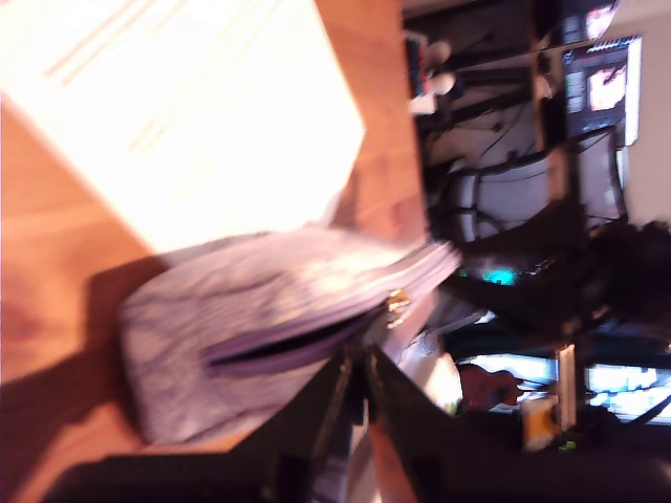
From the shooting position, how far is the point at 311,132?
0.30 meters

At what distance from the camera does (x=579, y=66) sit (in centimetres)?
256.4

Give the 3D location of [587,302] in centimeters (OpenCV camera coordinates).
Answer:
(13.7, 2.5, 26.6)

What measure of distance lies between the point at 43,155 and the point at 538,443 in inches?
17.81

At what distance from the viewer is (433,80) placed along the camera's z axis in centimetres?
174.1

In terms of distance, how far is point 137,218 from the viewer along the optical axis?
0.570 feet

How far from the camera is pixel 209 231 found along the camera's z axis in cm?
20.8

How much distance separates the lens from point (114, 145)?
0.546ft

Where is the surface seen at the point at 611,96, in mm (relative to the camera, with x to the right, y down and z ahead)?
(1454, -867, 2578)

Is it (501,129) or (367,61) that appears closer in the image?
(367,61)

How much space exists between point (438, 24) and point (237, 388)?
2.99 m

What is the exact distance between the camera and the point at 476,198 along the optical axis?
2.01 meters

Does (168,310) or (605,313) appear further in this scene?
(605,313)

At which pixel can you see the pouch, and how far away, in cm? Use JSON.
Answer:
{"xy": [242, 304], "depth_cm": 14.8}

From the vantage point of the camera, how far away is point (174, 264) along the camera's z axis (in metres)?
0.19

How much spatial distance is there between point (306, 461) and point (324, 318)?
0.08 metres

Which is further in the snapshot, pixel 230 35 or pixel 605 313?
pixel 605 313

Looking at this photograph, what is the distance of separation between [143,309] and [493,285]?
0.20 metres
